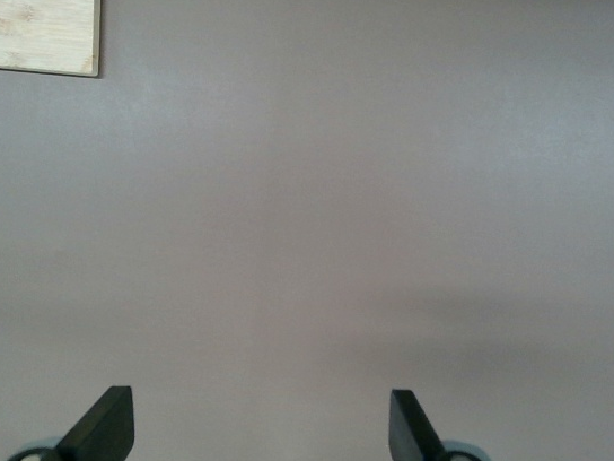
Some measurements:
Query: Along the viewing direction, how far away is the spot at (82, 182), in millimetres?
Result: 566
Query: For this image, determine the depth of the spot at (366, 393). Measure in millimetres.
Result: 612
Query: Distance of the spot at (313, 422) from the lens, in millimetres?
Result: 617
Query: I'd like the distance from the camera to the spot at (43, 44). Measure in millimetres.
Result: 531
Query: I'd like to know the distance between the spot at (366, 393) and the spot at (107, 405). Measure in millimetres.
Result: 534
